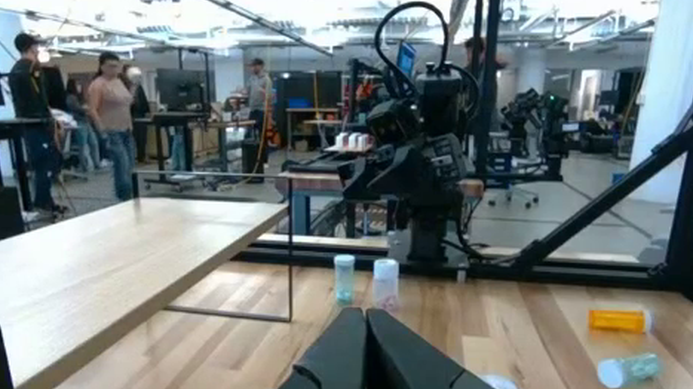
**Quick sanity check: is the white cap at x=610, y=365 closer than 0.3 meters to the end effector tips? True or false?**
False.

